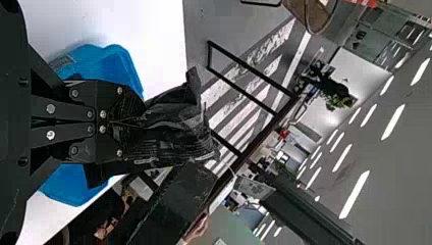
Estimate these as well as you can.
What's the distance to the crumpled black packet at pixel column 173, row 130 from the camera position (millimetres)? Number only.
177
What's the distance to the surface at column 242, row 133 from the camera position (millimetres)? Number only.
5368
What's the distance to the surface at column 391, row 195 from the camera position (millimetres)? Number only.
3432
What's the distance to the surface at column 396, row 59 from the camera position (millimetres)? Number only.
8345
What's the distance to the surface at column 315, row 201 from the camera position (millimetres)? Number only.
1815
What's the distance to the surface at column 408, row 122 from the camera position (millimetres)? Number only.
4697
